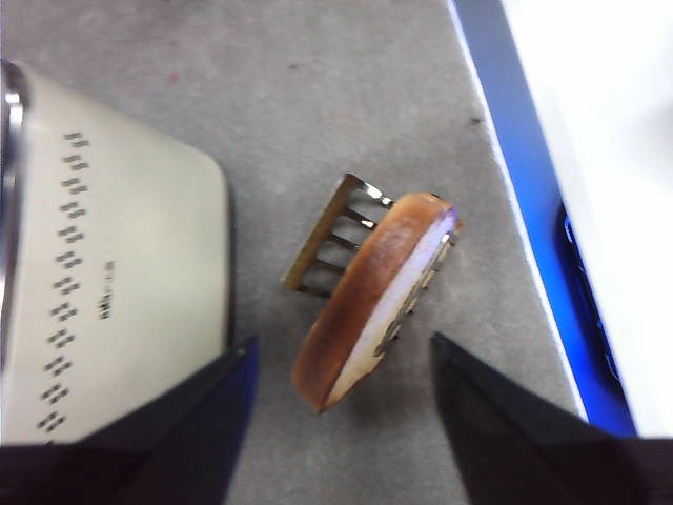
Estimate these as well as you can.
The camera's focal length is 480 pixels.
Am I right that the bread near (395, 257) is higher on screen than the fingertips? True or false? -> True
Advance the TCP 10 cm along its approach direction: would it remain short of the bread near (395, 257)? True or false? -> False
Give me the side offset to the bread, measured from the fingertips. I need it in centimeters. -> 1.9 right
